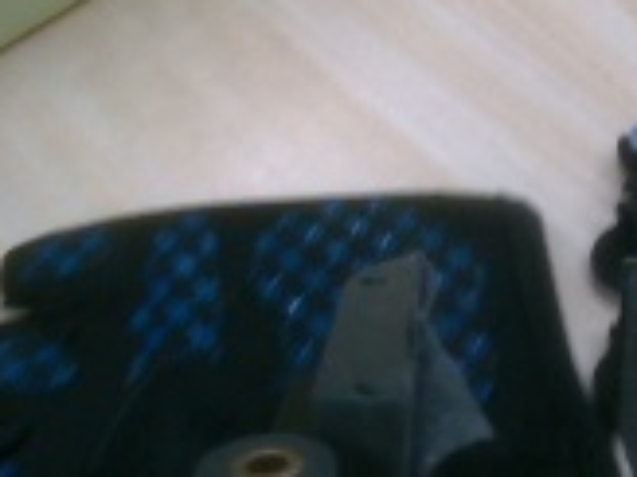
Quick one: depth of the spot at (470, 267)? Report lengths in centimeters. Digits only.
15.9

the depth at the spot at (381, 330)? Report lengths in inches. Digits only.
3.3

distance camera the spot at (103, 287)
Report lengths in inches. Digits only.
6.7

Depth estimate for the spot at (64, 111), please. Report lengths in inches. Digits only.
8.3

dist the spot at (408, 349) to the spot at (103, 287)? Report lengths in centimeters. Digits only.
10.3

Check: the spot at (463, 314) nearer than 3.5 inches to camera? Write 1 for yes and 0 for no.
0

